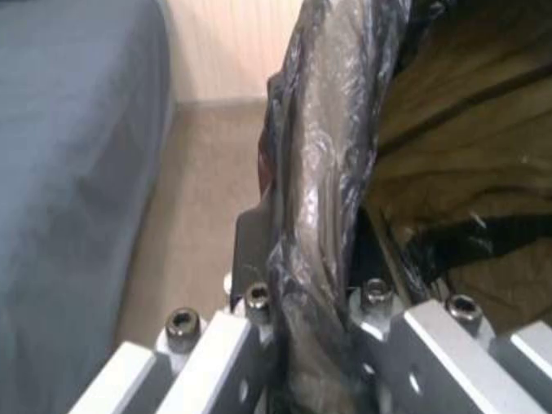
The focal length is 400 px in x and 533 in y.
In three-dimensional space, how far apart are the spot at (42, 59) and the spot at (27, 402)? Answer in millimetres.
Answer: The spot at (42, 59) and the spot at (27, 402) are 444 millimetres apart.
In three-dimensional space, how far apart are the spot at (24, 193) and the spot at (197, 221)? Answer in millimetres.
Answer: The spot at (24, 193) and the spot at (197, 221) are 416 millimetres apart.
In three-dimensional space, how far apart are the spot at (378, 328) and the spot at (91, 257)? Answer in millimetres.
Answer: The spot at (378, 328) and the spot at (91, 257) are 476 millimetres apart.
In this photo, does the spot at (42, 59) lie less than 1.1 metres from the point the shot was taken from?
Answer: yes
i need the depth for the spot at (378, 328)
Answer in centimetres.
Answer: The z-distance from the camera to the spot at (378, 328) is 10.1 centimetres.
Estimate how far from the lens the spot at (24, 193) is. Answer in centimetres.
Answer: Looking through the camera, the spot at (24, 193) is about 43.9 centimetres away.
